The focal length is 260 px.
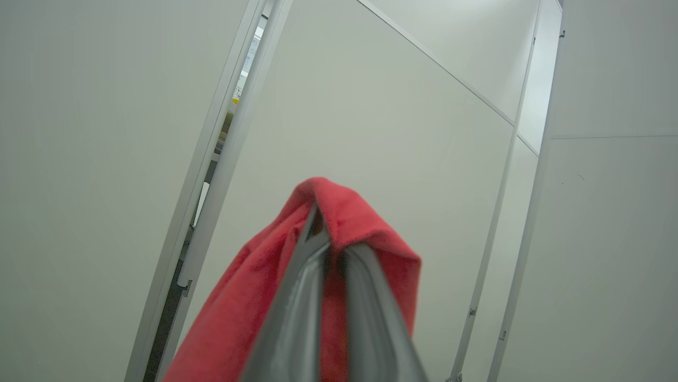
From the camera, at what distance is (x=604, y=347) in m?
0.700

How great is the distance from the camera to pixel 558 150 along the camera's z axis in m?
0.867

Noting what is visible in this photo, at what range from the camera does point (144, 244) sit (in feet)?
1.494

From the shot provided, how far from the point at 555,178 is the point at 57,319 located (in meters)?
1.314

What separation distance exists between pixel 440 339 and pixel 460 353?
0.544 ft

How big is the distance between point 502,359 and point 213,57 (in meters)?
1.316

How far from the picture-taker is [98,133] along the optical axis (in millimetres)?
402

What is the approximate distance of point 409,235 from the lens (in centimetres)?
84.3

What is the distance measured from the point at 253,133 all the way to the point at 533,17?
137.9 cm

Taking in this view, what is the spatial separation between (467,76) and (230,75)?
787 millimetres

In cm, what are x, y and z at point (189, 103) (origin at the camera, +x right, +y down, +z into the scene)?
(-27.2, -15.8, 47.4)

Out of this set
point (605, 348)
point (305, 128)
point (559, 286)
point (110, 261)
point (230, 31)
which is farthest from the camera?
point (559, 286)

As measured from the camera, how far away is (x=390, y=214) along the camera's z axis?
785mm

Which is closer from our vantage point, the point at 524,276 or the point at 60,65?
the point at 60,65

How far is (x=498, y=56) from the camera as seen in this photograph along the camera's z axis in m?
0.993

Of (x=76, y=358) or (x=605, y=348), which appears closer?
(x=76, y=358)

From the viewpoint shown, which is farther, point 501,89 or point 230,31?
point 501,89

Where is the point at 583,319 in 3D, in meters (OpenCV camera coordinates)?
(0.763, 0.404, 0.760)

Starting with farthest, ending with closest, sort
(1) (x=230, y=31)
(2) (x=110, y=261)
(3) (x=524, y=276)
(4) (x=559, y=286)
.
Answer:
1. (3) (x=524, y=276)
2. (4) (x=559, y=286)
3. (1) (x=230, y=31)
4. (2) (x=110, y=261)

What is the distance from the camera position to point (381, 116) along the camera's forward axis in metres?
0.722

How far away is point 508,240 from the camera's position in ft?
3.640

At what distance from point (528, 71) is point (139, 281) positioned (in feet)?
4.993

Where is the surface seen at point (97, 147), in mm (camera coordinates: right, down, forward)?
(-386, -68, 404)
